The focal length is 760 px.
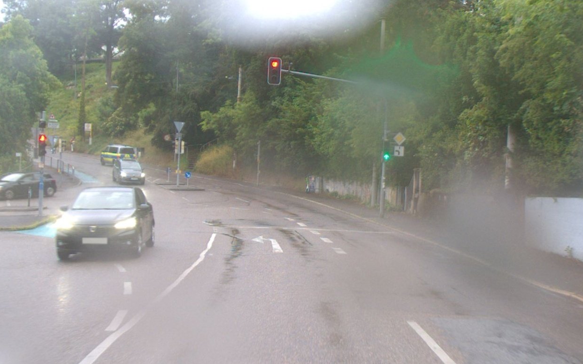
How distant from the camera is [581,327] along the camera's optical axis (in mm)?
10096

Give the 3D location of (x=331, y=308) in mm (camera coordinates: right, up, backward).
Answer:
(554, -1672, -10431)

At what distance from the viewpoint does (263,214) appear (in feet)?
117

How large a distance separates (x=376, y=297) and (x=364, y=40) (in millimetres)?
50908

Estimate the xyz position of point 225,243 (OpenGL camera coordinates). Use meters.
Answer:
(-1.83, -1.63, -21.13)

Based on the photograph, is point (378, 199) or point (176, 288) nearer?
point (176, 288)

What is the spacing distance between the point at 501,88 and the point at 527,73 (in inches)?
65.5

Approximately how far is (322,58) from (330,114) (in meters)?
10.5

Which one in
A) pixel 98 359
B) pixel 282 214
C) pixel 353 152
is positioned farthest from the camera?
pixel 353 152

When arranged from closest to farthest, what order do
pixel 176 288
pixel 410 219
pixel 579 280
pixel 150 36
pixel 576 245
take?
pixel 176 288, pixel 579 280, pixel 576 245, pixel 410 219, pixel 150 36

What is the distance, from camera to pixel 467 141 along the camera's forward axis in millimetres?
28254

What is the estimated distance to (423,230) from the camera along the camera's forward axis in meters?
28.5

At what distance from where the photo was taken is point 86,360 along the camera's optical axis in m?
7.15

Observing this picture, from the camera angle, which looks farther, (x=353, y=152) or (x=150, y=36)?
(x=150, y=36)

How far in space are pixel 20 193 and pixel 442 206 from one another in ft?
80.7

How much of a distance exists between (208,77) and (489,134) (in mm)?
55821

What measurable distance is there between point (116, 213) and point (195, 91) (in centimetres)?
5848

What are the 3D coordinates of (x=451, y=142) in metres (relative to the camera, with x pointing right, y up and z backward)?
(6.43, 1.50, -30.14)

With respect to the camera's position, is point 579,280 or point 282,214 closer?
point 579,280

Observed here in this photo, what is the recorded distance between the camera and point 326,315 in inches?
383

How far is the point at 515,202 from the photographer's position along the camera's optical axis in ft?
72.2

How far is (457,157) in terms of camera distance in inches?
1144

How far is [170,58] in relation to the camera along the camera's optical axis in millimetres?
75351
